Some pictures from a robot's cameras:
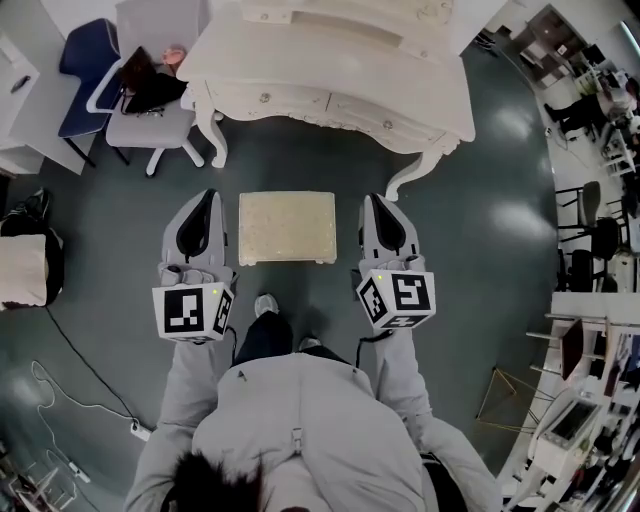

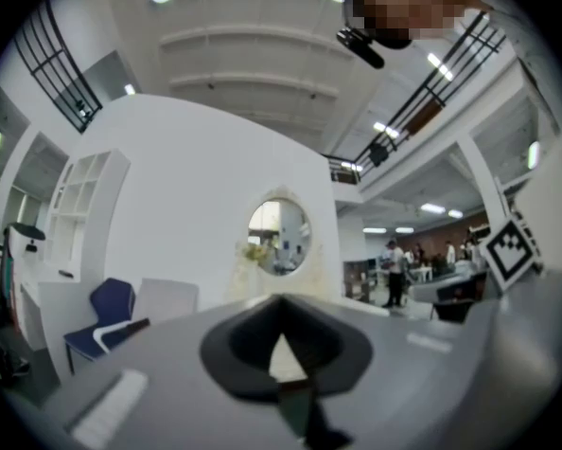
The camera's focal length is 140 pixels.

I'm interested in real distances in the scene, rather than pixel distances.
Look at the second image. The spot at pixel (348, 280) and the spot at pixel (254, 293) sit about 3.9 meters from each other.
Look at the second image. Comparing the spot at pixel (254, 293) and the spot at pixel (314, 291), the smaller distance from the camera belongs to the spot at pixel (254, 293).
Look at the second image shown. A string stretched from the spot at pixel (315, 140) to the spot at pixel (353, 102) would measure 2.3 meters.
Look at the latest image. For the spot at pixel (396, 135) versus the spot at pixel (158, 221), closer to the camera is the spot at pixel (158, 221).
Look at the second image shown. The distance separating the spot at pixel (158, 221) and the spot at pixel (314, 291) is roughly 1.3 meters.
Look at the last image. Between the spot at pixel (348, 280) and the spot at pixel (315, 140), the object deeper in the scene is the spot at pixel (315, 140).
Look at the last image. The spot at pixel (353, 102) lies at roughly 3.2 meters from the camera.
